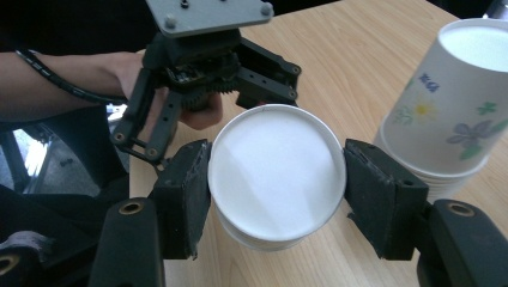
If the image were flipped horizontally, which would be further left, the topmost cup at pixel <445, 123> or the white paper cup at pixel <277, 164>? The topmost cup
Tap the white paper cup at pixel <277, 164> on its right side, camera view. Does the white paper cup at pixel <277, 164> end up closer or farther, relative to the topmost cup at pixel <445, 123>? Farther
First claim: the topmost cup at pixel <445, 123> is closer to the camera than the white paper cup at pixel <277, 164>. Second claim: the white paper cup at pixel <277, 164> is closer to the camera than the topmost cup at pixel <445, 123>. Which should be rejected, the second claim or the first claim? The first claim
